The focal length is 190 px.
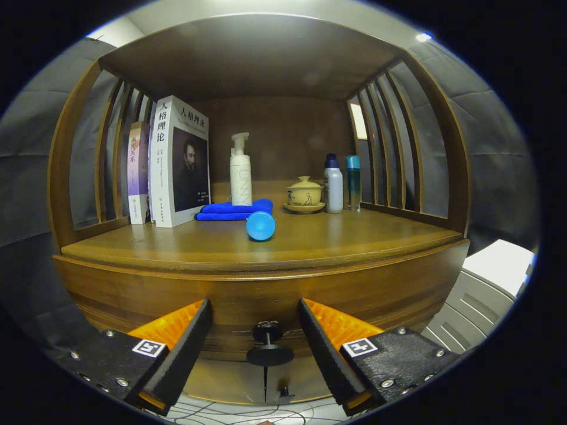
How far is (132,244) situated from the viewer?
168mm

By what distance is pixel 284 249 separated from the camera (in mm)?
174

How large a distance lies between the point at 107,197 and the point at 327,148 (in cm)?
51.9

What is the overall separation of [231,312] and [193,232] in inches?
5.83

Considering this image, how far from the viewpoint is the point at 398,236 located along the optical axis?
19.5 centimetres

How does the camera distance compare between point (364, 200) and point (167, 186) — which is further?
point (364, 200)

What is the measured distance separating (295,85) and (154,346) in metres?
0.553

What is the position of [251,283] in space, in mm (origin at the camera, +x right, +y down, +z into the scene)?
(-22, 60, 133)

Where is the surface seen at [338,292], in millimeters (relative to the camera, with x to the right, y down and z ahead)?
(48, 75, 144)

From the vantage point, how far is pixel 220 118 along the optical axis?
0.436 metres

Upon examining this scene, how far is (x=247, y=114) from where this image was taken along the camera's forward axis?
444mm

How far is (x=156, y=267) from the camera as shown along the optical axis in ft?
0.423

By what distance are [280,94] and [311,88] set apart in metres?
0.090

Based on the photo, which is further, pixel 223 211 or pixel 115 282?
pixel 223 211

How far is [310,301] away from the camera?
5.32 inches

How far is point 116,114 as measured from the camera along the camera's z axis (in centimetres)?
20.7

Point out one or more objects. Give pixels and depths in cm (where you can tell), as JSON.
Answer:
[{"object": "dark drawer knob", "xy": [269, 344]}, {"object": "closed drawer", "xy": [260, 295], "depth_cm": 13.5}, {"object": "blue cloth", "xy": [233, 210], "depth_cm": 33.5}, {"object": "white pump bottle", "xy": [240, 171], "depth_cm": 36.7}, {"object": "countertop", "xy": [344, 239], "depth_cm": 19.9}, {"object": "lidded teacup", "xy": [305, 193], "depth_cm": 37.0}]
